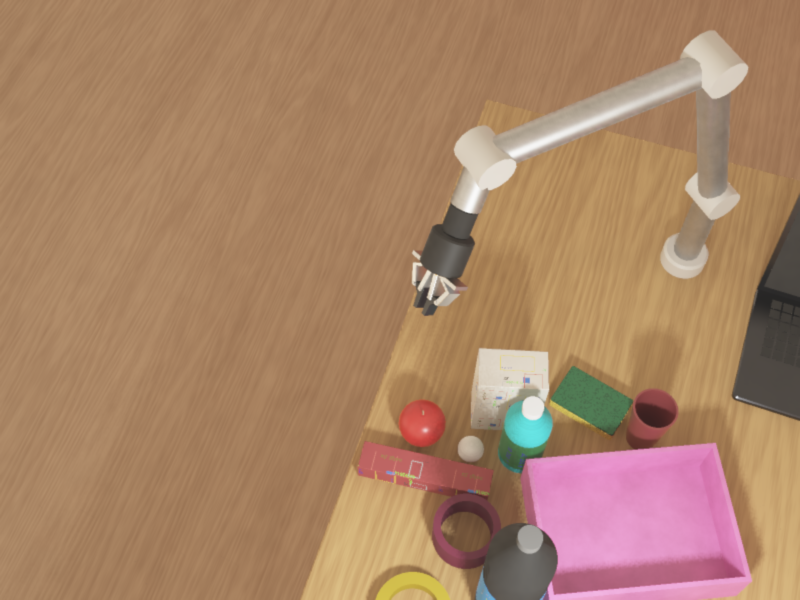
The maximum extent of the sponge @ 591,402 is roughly 0.11 m.
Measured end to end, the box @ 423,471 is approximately 0.20 m.
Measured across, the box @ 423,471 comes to 0.05 m.
